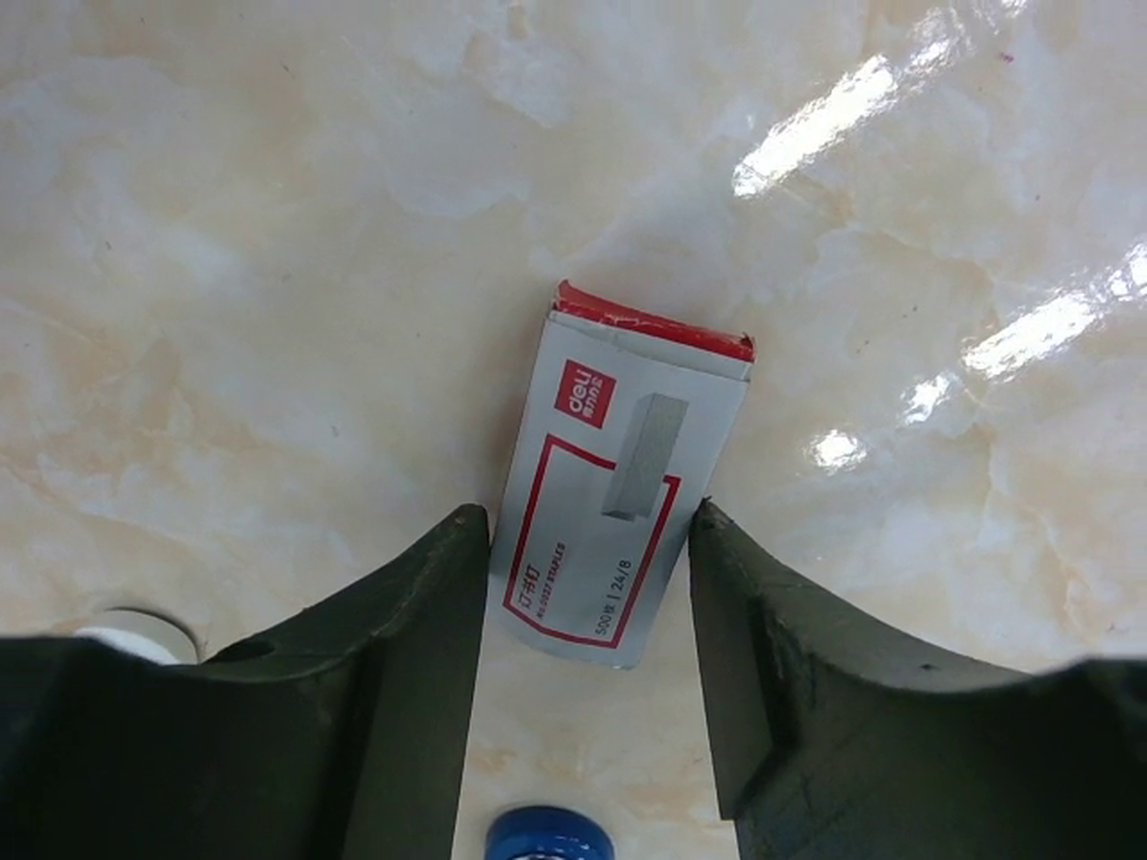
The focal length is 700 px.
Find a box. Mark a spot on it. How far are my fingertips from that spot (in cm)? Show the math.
Where the fingertips would meet: at (587, 521), depth: about 14.9 cm
Box: at (635, 398), depth: about 12.3 cm
Ahead = object depth - fingertip depth = 12.3 - 14.9 = -2.6 cm
Right of the fingertips: about 0.8 cm
Down from the fingertips: about -2.5 cm
Total distance = sqrt(ahead^2 + right^2 + down^2) = sqrt((-2.6)^2 + 0.8^2 + (-2.5)^2) = 3.7 cm
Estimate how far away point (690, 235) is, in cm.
12.8
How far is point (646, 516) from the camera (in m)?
0.133
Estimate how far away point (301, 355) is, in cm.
14.4
